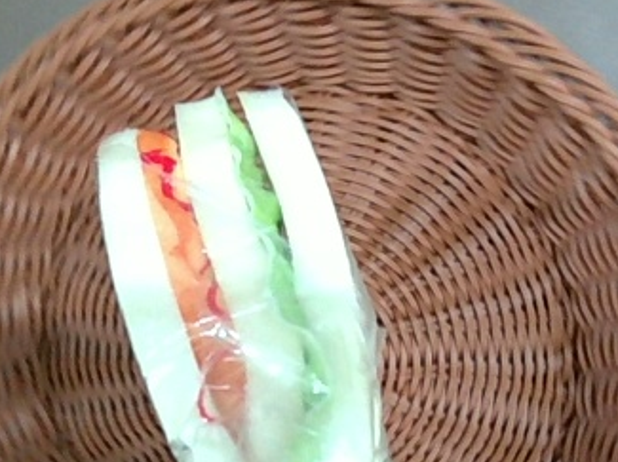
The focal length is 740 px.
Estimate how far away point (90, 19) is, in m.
0.251
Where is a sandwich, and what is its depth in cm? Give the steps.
Pixel: (246, 335)
Edge pixels: (163, 431), (378, 378)
Size in the image = sqrt((378 - 163)^2 + (431 - 378)^2) = 221 px
Actual size ≈ 4.1 cm
Depth = focal length * actual size / size in the image = 740 * 4.1 / 221 = 13.7 cm
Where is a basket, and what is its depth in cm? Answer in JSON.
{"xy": [537, 324], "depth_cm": 29.3}
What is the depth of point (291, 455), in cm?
13.1
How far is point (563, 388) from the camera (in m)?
0.297
